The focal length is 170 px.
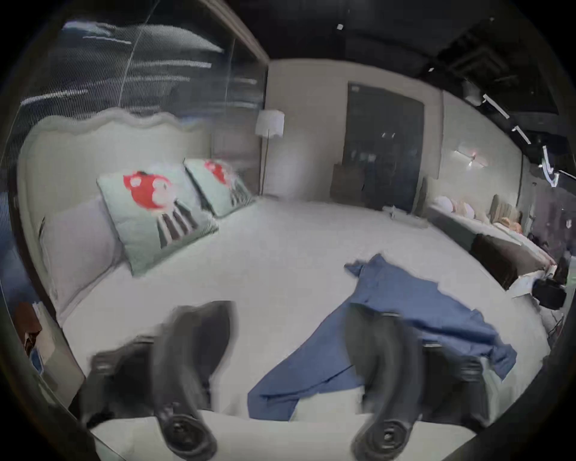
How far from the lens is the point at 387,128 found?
2.178 m

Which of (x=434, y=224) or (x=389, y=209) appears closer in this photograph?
(x=389, y=209)

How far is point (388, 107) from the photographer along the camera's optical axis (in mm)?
2020

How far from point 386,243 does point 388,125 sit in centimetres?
260.0

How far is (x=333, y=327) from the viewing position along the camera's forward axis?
0.313 meters

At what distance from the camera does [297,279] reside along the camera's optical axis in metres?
0.458

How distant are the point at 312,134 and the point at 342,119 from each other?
56.5 cm

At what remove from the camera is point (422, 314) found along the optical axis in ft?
1.039

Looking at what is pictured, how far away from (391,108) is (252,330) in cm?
332.8

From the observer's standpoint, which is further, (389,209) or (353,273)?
(389,209)

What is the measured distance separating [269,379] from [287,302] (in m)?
0.187

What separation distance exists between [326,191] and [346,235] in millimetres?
2128

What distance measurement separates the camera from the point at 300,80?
2.140 m

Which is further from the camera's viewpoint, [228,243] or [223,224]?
[223,224]

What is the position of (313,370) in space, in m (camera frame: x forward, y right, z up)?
(0.226, 0.042, -0.239)

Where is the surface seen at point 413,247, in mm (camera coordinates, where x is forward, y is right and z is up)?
(681, 609, -83)

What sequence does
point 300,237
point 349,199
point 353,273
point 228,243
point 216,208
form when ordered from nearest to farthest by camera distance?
point 353,273, point 228,243, point 300,237, point 216,208, point 349,199

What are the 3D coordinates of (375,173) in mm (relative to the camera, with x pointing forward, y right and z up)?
(2525, 1460, 944)

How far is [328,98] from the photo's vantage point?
2186mm

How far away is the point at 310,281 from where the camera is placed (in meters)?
0.456

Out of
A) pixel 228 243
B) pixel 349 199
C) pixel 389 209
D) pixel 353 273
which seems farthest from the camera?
pixel 349 199

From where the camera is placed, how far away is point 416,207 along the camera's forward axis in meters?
2.527

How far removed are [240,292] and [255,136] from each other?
8.242ft
